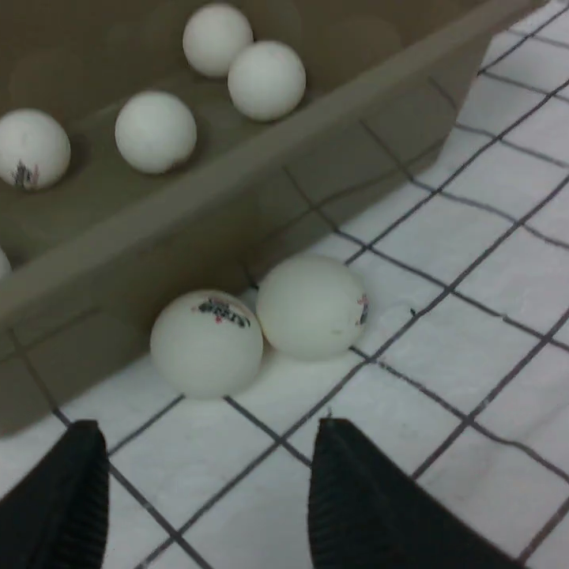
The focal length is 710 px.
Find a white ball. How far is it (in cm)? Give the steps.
Pixel: (206, 330)
Edges: (150, 344), (262, 344)
Size in pixels = 262 - 150 = 112 px
Physical size ≈ 4.4 cm
Distance from the camera = focal length × physical size / size in pixels = 710 × 4.4 / 112 = 27.9 cm
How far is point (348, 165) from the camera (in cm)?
28.4
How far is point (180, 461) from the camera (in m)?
0.269
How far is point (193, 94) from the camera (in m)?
0.431
